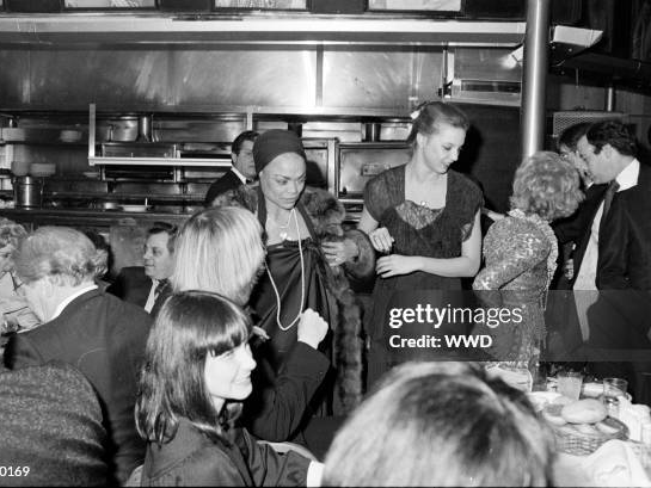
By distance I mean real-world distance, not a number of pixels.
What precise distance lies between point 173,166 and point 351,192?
2.15m

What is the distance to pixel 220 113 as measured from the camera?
8.30 metres

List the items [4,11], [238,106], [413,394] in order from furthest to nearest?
[238,106]
[4,11]
[413,394]

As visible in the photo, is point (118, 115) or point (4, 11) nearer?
point (4, 11)

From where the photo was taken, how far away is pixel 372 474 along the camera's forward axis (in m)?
0.91

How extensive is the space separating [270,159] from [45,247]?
3.06 ft

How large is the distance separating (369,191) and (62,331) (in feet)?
5.44

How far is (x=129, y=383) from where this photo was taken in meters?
2.12

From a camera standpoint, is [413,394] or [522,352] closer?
[413,394]

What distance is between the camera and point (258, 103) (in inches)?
346

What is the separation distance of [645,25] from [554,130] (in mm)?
1856

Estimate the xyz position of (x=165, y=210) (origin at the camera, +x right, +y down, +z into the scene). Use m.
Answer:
(-1.81, -0.38, 7.79)

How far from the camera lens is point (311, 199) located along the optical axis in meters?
3.02

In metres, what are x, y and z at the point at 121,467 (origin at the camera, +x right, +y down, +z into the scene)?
(-0.62, 0.68, 2.10)

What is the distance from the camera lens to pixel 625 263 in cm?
324

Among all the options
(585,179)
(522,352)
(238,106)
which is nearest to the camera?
(522,352)

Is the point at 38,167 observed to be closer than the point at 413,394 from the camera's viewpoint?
No

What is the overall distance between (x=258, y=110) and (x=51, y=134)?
8.93 feet

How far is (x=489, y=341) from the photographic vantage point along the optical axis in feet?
9.38

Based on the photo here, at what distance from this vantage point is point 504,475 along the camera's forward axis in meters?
0.91

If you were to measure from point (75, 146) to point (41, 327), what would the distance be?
7104 millimetres

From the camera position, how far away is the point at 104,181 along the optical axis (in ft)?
28.3

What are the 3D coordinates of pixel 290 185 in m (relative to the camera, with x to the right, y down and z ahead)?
(-0.14, -0.24, 2.78)
